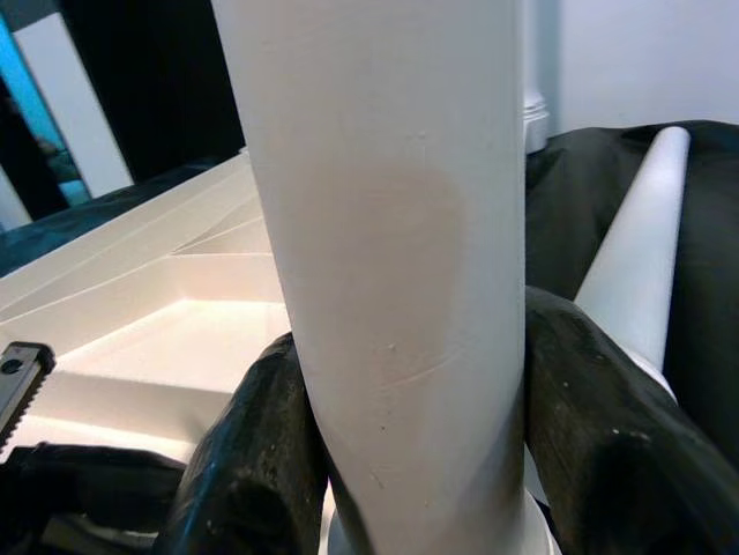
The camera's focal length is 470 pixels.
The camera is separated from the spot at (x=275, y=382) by 2.7 in.
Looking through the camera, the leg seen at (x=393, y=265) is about 2.3 in away.
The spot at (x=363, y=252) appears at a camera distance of 2.3 in.
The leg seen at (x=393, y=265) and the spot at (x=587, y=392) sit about 1.2 in from each other.
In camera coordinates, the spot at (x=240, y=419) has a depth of 2.5 in.
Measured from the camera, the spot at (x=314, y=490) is 2.7 in away.
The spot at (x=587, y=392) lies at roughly 2.4 in from the camera.
